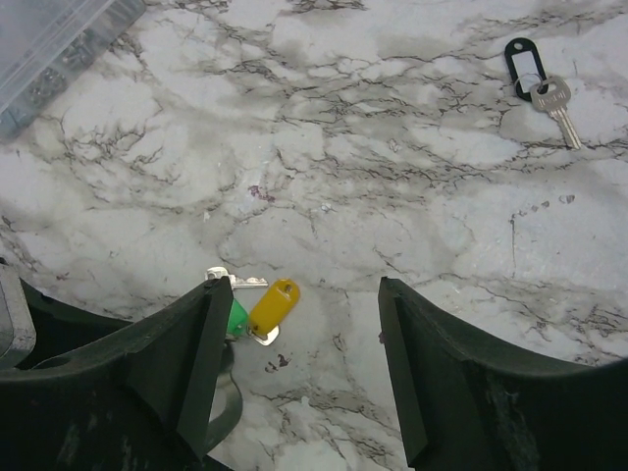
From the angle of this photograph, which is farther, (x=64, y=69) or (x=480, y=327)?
(x=64, y=69)

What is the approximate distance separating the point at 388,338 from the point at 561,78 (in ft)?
0.801

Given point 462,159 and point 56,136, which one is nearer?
point 462,159

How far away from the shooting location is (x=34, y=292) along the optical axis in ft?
0.710

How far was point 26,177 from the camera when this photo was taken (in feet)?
1.210

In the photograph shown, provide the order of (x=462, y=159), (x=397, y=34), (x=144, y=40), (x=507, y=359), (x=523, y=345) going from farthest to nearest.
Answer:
(x=144, y=40), (x=397, y=34), (x=462, y=159), (x=523, y=345), (x=507, y=359)

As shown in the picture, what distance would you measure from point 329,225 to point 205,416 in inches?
7.54

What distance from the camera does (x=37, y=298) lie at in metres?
0.215

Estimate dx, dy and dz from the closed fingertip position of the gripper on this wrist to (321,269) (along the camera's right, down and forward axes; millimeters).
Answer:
(9, 4, 144)

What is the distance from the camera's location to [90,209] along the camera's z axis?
0.348 metres

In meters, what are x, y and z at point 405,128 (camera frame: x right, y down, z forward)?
(0.067, -0.083, 0.288)

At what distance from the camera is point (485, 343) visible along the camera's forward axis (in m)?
0.081

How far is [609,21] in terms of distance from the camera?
0.863 feet

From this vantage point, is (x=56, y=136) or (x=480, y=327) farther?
(x=56, y=136)

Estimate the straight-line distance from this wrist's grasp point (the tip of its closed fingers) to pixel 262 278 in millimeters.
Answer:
158

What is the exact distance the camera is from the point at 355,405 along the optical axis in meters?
0.277

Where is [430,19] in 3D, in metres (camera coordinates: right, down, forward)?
(0.087, -0.168, 0.292)

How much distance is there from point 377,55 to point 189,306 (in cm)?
26.3

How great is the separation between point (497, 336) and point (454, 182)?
111 millimetres

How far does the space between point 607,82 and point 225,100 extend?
28.5 cm

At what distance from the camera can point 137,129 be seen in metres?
0.344

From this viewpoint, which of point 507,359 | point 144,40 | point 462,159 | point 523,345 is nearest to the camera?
point 507,359

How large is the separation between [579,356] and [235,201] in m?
0.269

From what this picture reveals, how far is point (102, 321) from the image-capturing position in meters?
0.255

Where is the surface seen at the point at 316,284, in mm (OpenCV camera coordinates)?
(0, 35, 292)

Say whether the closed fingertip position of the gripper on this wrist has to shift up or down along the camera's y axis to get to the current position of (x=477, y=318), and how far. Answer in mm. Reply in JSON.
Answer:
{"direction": "down", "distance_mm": 36}

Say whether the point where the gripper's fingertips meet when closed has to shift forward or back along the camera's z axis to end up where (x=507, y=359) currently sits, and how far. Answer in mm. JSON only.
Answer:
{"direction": "back", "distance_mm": 79}
